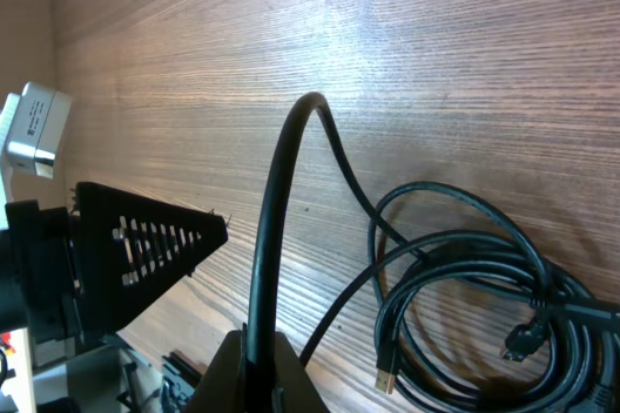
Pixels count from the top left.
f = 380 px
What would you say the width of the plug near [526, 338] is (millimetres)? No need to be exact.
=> Roughly 16mm.
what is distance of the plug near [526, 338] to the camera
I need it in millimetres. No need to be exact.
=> It's roughly 212mm from the lens.
